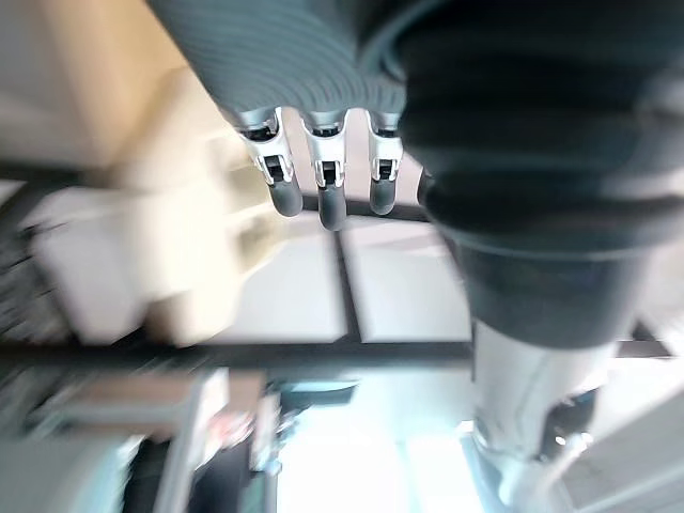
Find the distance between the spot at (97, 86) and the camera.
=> 14.7 centimetres
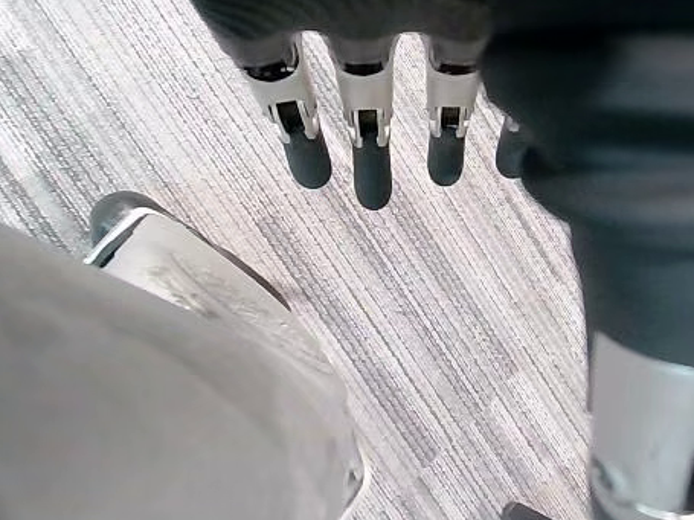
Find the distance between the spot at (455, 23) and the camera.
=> 6.4 centimetres
